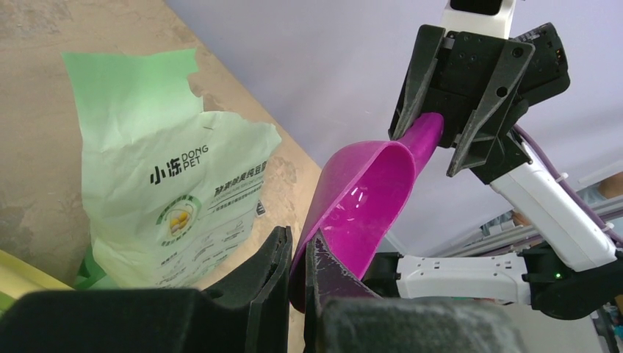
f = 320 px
1. farther from camera: the point at (x=260, y=180) or the point at (x=530, y=235)?
(A) the point at (x=530, y=235)
(B) the point at (x=260, y=180)
A
2. Say whether the point at (x=113, y=216) is located less than 0.34 m from the camera that shot this.
(A) No
(B) Yes
B
3. Which is more close to camera, the point at (x=539, y=88) or the point at (x=594, y=26)?
(A) the point at (x=539, y=88)
(B) the point at (x=594, y=26)
A
